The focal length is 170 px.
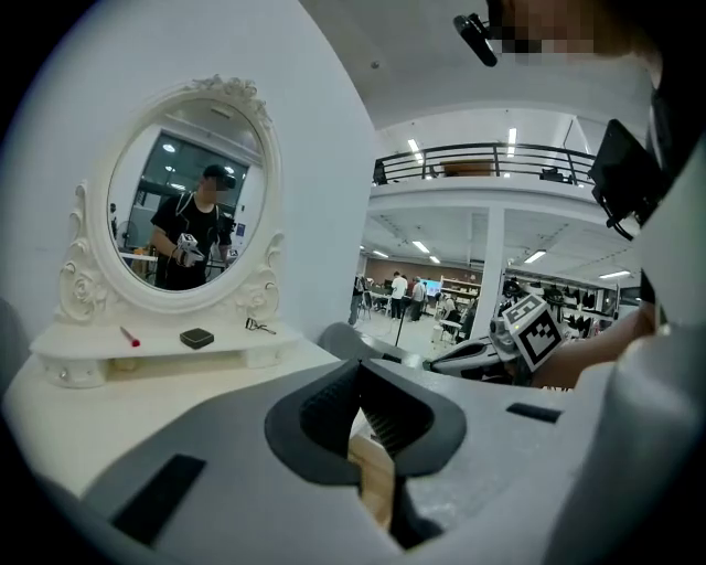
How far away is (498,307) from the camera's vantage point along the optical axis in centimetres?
179.5

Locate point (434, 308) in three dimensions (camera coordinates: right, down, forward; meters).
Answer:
(2.515, 0.965, 4.959)

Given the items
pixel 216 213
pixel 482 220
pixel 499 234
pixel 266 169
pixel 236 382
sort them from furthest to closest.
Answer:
pixel 482 220 > pixel 499 234 > pixel 266 169 > pixel 216 213 > pixel 236 382

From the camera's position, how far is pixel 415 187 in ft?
8.140

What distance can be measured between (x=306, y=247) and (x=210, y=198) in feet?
1.225

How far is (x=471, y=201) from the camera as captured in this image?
200.8 cm

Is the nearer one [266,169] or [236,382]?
[236,382]

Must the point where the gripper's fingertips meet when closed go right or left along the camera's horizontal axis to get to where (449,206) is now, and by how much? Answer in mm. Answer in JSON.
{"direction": "right", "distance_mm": 1443}

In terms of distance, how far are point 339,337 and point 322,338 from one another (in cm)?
9.9

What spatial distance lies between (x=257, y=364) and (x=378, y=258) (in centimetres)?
526.8

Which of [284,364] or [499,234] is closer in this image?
[284,364]

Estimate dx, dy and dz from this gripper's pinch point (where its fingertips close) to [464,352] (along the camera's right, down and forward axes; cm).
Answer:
(17.2, 6.8, 12.0)

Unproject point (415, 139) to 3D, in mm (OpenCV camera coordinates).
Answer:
(1665, -3835, 3662)

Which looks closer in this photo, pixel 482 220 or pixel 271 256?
pixel 271 256

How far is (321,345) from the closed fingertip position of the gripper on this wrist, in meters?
0.743

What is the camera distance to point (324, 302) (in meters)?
0.792

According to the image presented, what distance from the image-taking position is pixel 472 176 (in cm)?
211.8

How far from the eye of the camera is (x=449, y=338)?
3587 millimetres

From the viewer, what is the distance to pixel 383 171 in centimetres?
310.1

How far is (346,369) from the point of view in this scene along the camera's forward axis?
9.4cm

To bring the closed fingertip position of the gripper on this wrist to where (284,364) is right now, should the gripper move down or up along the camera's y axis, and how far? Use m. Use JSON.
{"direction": "down", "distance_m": 0.221}

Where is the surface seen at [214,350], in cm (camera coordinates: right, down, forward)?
(-33.9, 17.5, 31.3)

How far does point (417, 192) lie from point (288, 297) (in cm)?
275.9

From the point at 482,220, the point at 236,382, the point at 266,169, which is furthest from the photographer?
the point at 482,220

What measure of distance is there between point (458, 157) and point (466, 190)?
83.6 cm

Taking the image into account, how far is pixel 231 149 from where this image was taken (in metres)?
0.356

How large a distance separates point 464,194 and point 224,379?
3.028 m
